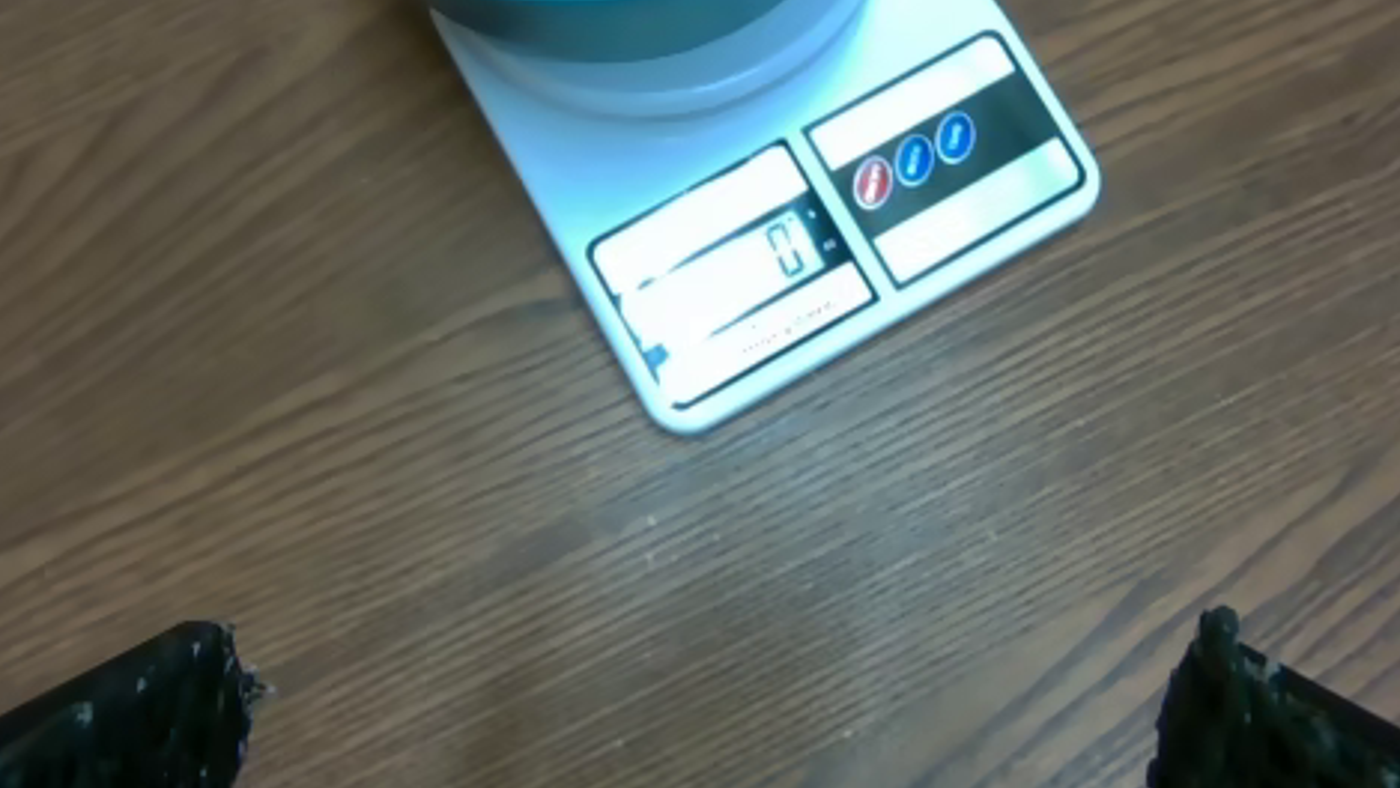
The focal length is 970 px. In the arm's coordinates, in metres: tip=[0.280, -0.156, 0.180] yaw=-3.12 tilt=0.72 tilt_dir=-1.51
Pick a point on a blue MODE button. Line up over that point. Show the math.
Blue MODE button: at (956, 129)
Where the gripper would land: (734, 629)
Offset right in the image ≈ 0.066 m
Offset up in the image ≈ 0.143 m
Image right, in the arm's axes = (cos(yaw), sin(yaw)) = (cos(-3.12), sin(-3.12)) = (-1.000, -0.022)
Image up, in the arm's axes = (-sin(yaw), cos(yaw)) = (0.022, -1.000)
Move = offset right × image right + offset up × image up = 0.066 × (-1.000, -0.022) + 0.143 × (0.022, -1.000) = (-0.063, -0.144) m
Goal = tip + move = (0.280, -0.156) + (-0.063, -0.144) = (0.217, -0.300) m
Length of the move = √((-0.063)² + (-0.144)²) = 0.157 m
Lined up to begin with (within 0.02 m)? 0.157 ≥ 0.02, so no
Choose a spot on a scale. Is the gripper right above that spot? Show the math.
Scale: at (783, 180)
Where the gripper would land: (734, 629)
Offset right in the image ≈ 0.015 m
Offset up in the image ≈ 0.126 m
Image right, in the arm's axes = (cos(yaw), sin(yaw)) = (cos(-3.12), sin(-3.12)) = (-1.000, -0.022)
Image up, in the arm's axes = (-sin(yaw), cos(yaw)) = (0.022, -1.000)
Move = offset right × image right + offset up × image up = 0.015 × (-1.000, -0.022) + 0.126 × (0.022, -1.000) = (-0.012, -0.126) m
Goal = tip + move = (0.280, -0.156) + (-0.012, -0.126) = (0.268, -0.282) m
Length of the move = √((-0.012)² + (-0.126)²) = 0.127 m
Lined up (within 0.02 m)? 0.127 ≥ 0.02, so no
